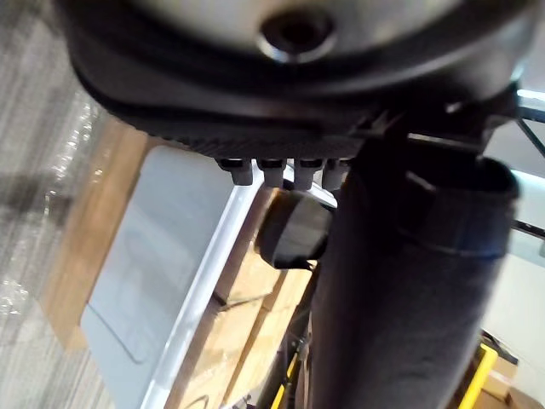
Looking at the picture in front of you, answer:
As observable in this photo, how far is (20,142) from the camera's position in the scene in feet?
1.708

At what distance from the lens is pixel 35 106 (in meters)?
0.513

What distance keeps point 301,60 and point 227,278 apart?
1.364ft

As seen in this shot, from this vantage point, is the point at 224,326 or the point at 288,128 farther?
the point at 224,326

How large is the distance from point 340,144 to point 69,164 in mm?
772

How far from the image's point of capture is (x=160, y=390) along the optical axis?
1.380 feet

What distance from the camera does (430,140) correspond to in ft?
0.157

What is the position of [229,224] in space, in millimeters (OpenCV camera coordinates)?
(-81, 10, 375)

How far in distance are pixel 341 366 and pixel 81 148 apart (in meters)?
0.779

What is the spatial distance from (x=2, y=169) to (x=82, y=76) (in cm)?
72.1

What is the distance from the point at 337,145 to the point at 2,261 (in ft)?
2.832

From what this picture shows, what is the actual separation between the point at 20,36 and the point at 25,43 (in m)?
0.014

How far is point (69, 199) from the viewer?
643 mm

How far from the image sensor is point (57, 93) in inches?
20.97

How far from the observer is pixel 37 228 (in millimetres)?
616

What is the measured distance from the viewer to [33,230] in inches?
24.03

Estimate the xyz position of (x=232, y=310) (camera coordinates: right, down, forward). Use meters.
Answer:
(-0.094, 0.167, 0.458)

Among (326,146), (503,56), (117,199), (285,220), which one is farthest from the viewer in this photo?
(117,199)

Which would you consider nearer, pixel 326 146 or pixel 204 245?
pixel 326 146

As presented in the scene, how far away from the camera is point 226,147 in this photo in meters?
0.066

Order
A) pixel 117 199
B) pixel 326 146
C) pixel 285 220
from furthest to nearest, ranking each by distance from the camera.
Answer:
pixel 117 199 → pixel 285 220 → pixel 326 146

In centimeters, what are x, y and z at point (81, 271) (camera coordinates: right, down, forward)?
(-51.3, 13.5, 64.3)

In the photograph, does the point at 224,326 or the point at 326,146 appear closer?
the point at 326,146
